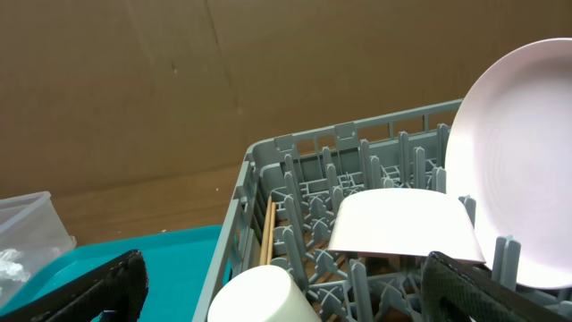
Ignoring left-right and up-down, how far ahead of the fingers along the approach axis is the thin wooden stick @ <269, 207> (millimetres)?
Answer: 280
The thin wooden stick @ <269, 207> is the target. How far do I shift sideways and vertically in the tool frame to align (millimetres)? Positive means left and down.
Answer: 22, 164
